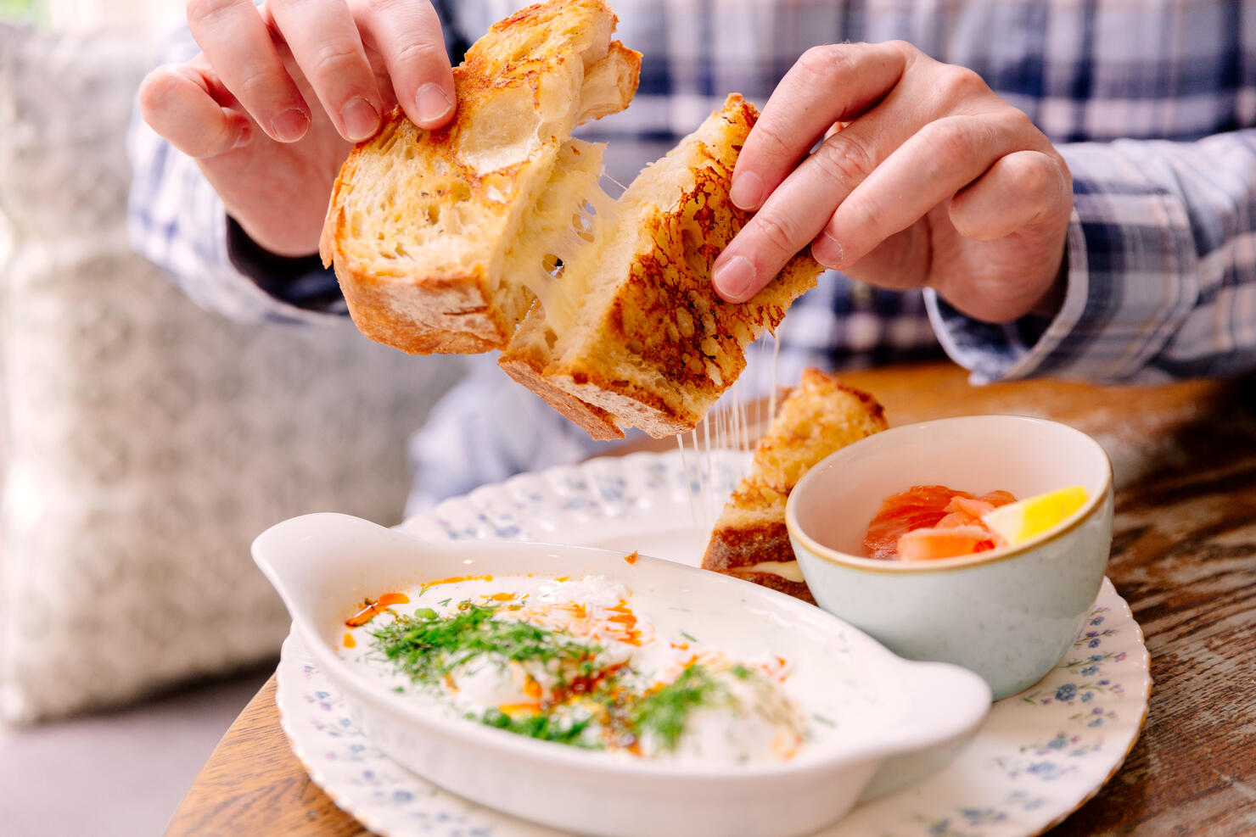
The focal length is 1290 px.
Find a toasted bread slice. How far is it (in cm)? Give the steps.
Location: (653, 298)
Edge pixels: (580, 423), (756, 112)
Size in the image = sqrt((756 - 580)^2 + (423 - 112)^2) = 357 px
Real size: about 13.2 cm
Distance = focal length * real size / size in the image = 1290 * 13.2 / 357 = 47.7 cm
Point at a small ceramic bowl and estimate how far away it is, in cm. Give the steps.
Location: (973, 588)
Edge pixels: (785, 521), (1107, 561)
Size in the image = sqrt((1107 - 785)^2 + (561 - 521)^2) = 324 px
Real size: about 10.8 cm
Distance = focal length * real size / size in the image = 1290 * 10.8 / 324 = 43.0 cm
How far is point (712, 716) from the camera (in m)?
0.386
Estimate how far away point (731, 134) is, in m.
0.513
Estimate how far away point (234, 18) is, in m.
0.510
